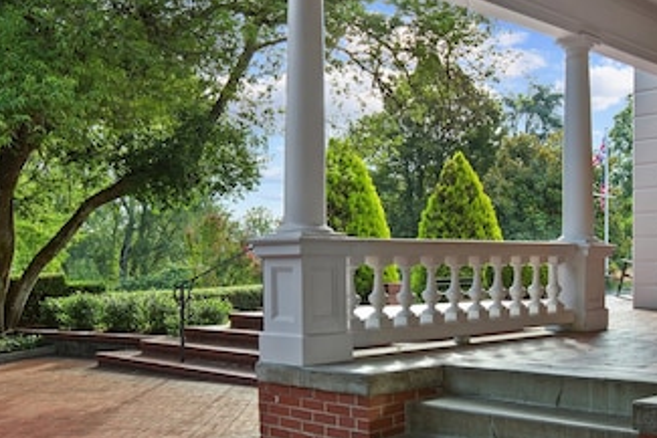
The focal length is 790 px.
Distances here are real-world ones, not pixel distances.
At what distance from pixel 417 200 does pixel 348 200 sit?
47.4 feet

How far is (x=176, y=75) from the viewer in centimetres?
978

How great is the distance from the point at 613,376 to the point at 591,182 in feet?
10.8

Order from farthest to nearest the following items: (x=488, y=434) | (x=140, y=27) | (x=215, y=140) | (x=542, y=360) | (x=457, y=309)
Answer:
(x=215, y=140) → (x=140, y=27) → (x=457, y=309) → (x=542, y=360) → (x=488, y=434)

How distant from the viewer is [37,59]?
26.9 ft

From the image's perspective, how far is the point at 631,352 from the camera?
5267mm

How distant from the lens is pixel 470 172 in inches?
382

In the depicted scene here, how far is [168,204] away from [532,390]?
8.10 metres

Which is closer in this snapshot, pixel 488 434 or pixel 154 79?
pixel 488 434

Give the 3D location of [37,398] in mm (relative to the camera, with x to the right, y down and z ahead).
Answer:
(-2644, 1641, 7122)

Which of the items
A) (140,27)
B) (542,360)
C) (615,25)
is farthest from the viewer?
(140,27)

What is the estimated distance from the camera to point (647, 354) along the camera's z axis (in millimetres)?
5152

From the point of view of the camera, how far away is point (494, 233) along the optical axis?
31.7 feet

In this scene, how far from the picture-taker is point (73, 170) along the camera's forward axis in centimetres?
1227

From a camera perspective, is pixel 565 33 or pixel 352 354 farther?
pixel 565 33

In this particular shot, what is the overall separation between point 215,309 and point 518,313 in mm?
5502

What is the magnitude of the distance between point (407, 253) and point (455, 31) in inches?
237

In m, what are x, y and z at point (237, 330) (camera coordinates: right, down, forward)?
(-1.08, 1.33, 9.33)

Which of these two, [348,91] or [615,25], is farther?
[348,91]

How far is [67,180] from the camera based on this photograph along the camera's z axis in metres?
13.1

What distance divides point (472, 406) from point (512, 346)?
163 centimetres

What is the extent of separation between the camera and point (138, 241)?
89.1 feet

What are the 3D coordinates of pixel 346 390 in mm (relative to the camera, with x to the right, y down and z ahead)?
(102, 947, 4274)
